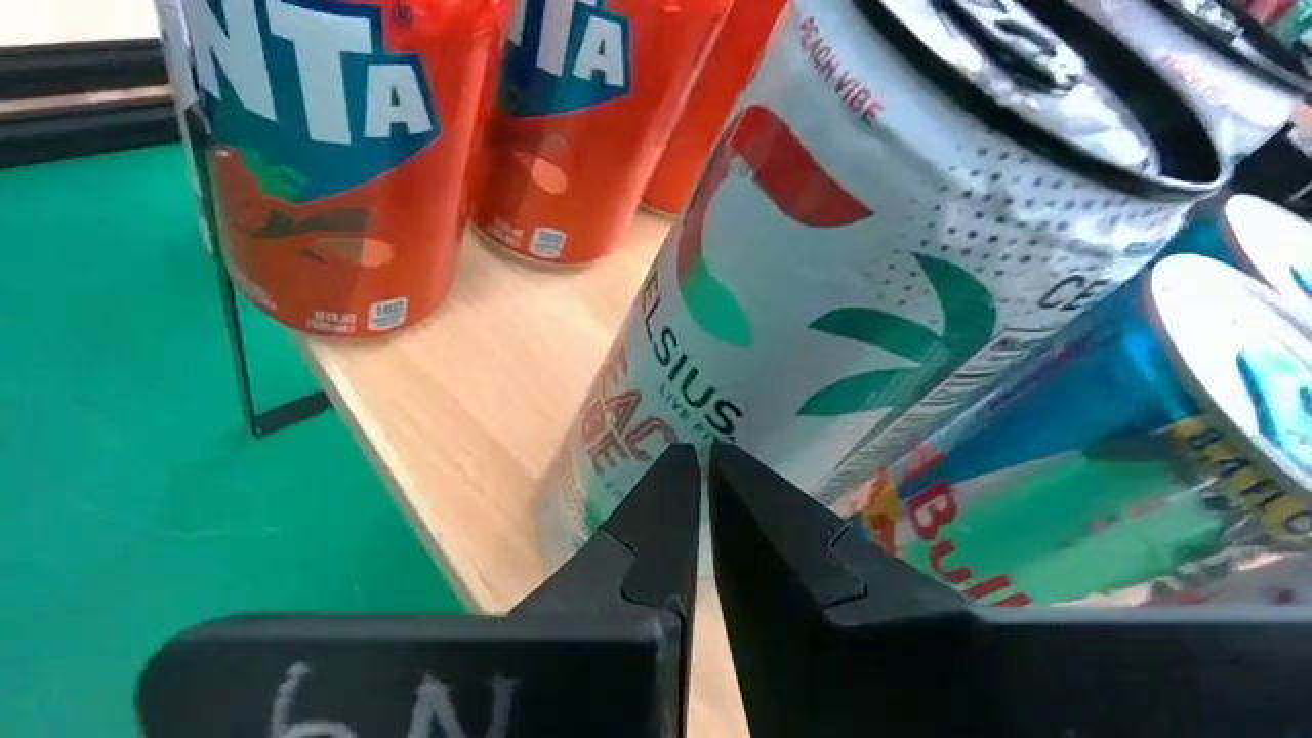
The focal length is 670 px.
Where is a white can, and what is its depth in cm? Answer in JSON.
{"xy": [946, 187], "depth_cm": 7.3}
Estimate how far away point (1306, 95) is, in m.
0.138
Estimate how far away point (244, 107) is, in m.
0.132
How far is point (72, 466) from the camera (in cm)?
28.0
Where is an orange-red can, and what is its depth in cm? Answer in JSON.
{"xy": [603, 54], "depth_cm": 17.2}
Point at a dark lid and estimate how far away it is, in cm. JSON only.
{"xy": [1021, 60], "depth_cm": 7.5}
